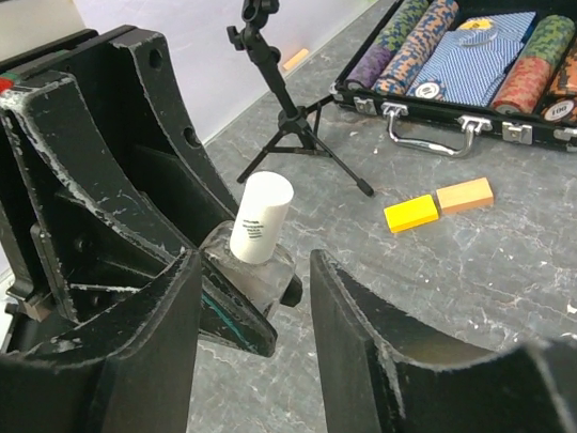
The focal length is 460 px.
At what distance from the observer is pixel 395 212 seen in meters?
0.495

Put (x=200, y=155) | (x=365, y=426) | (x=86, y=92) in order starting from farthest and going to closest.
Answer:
(x=200, y=155) → (x=86, y=92) → (x=365, y=426)

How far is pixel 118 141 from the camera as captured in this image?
0.575 feet

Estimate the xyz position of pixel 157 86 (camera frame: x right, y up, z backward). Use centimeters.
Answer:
(-4.9, 4.9, -16.8)

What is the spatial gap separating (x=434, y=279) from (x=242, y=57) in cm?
49.0

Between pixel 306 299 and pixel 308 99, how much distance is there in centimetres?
31.6

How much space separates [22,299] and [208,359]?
1.124ft

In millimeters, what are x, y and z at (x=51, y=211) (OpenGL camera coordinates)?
(-78, 2, -148)

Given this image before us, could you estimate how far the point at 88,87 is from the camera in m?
0.155

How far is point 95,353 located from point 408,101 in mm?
529

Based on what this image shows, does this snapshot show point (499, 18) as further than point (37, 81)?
Yes

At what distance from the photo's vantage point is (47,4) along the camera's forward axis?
149mm

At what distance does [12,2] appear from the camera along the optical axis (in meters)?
0.137

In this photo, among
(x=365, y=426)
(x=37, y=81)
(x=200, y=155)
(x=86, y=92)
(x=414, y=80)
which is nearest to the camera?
(x=365, y=426)

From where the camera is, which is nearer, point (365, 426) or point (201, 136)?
point (365, 426)

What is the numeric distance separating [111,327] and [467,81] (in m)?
0.545

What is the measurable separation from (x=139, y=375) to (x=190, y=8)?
2.256ft

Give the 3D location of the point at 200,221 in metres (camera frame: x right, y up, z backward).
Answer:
(-0.036, -0.002, -0.187)

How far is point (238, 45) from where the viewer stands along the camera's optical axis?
0.475 metres

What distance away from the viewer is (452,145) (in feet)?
1.737

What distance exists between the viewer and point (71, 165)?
0.135 meters

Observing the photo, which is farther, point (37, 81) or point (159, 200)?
point (159, 200)

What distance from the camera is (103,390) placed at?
5.3cm
